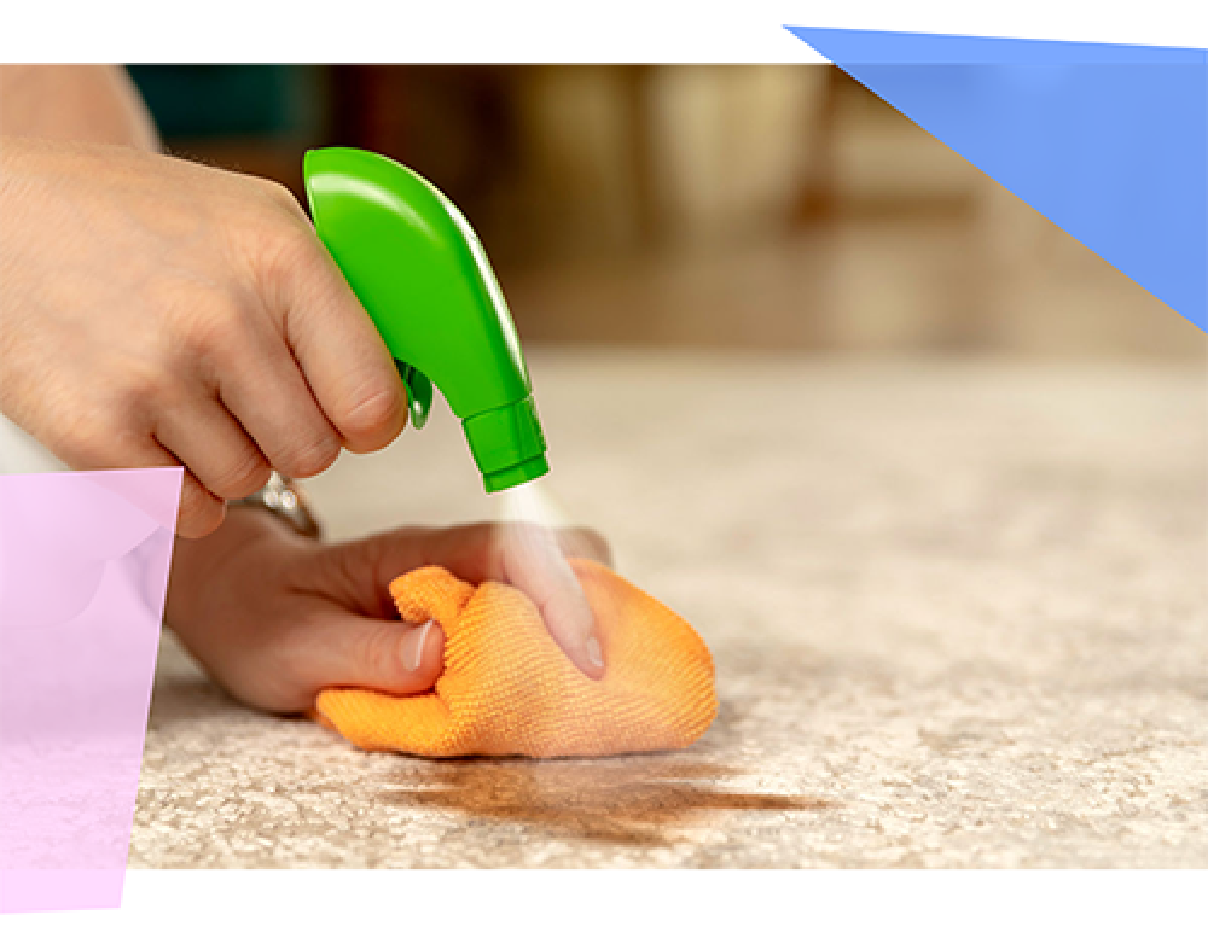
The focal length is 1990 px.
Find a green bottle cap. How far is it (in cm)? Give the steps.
Position in the image: (508, 445)
Endpoints: (506, 406), (510, 486)
Apparent size = √((510 − 506)² + (486 − 406)²) = 80 px
True size ≈ 2.7 cm
Depth = focal length × true size / apparent size = 1990 × 2.7 / 80 = 67.2 cm
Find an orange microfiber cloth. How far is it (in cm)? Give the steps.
Position in the image: (537, 677)
Endpoints: (320, 696), (711, 672)
Apparent size = √((711 − 320)² + (696 − 672)²) = 392 px
True size ≈ 14.1 cm
Depth = focal length × true size / apparent size = 1990 × 14.1 / 392 = 71.6 cm
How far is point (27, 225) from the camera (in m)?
0.662
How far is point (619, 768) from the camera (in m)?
0.712
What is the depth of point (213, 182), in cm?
67.9
